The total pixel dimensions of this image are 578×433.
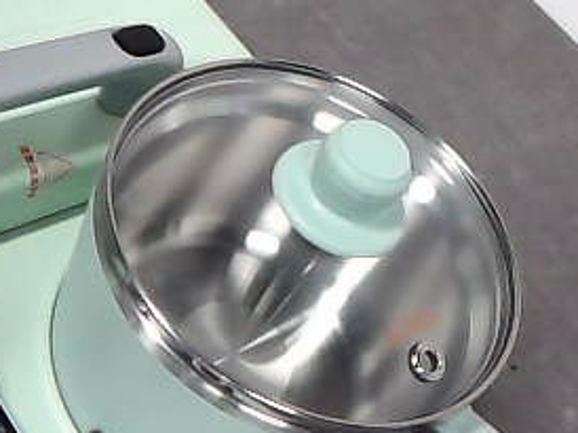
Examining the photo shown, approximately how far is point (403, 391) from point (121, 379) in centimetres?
9.4

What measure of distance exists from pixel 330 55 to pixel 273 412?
393mm

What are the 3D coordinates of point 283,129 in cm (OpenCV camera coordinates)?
(-0.2, -3.4, 37.7)

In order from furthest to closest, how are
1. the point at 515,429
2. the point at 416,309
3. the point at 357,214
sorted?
the point at 515,429 → the point at 416,309 → the point at 357,214

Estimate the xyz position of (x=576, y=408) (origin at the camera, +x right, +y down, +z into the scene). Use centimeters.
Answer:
(15.9, 10.6, 53.1)

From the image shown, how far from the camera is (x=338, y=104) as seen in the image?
0.382 meters

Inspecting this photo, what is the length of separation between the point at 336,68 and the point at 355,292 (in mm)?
325

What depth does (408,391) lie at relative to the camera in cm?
31.9

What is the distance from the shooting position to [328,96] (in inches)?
15.02

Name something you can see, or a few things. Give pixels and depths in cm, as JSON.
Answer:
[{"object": "lid", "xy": [304, 248], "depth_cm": 32.5}]

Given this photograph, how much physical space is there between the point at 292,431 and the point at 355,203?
75mm

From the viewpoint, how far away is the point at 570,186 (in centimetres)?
65.0

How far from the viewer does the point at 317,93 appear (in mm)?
380

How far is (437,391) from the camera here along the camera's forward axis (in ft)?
1.051

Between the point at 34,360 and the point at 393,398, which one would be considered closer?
the point at 393,398

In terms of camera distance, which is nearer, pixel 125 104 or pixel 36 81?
pixel 36 81

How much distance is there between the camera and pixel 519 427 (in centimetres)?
50.7

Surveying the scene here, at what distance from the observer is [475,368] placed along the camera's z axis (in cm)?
32.9
